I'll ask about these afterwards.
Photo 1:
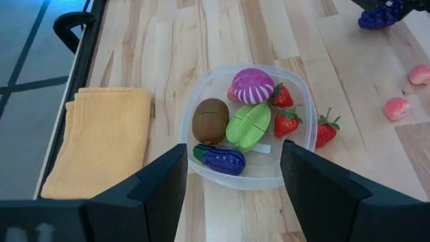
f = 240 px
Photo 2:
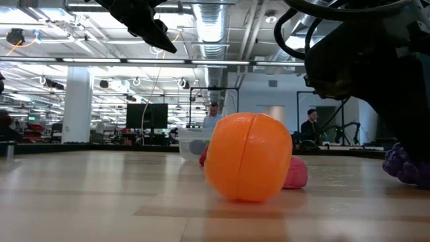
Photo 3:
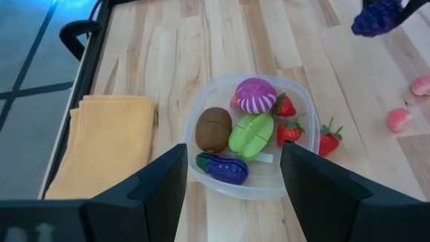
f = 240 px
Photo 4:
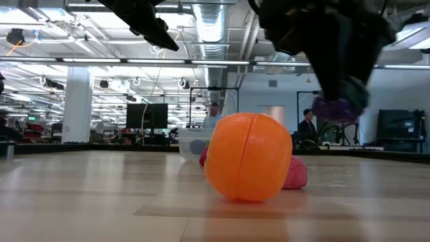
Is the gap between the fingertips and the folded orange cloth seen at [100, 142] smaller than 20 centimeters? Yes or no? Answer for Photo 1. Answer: No.
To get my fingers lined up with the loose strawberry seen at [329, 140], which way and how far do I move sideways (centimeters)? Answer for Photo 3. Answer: 14.0 centimeters right.
